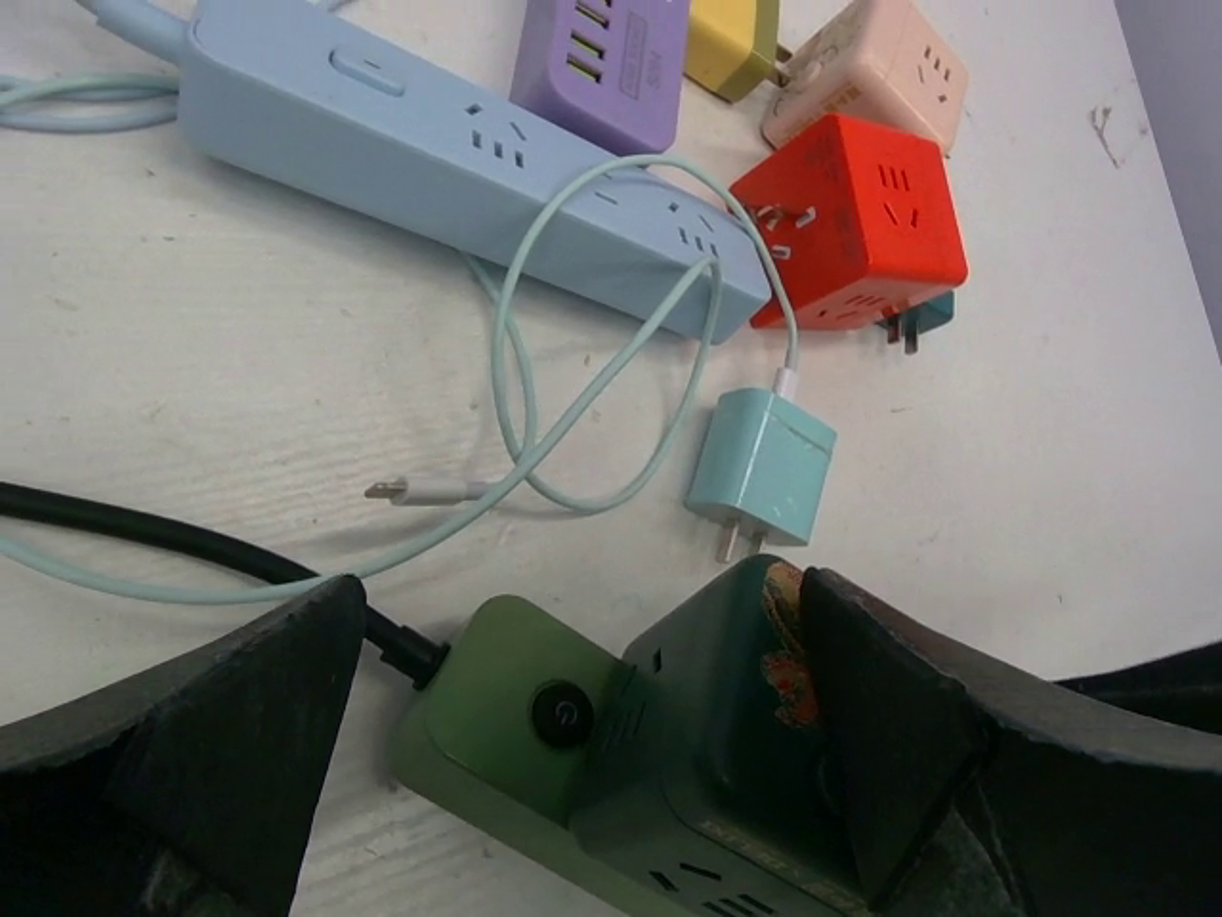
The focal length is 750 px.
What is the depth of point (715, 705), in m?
0.125
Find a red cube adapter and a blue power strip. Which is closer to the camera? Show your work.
Red cube adapter: at (850, 205), depth ≈ 24.7 cm
Blue power strip: at (298, 96), depth ≈ 16.9 cm
Compare the depths: 16.9 < 24.7
Closer to the camera: blue power strip
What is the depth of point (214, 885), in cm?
9.2
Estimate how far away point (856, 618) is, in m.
0.116
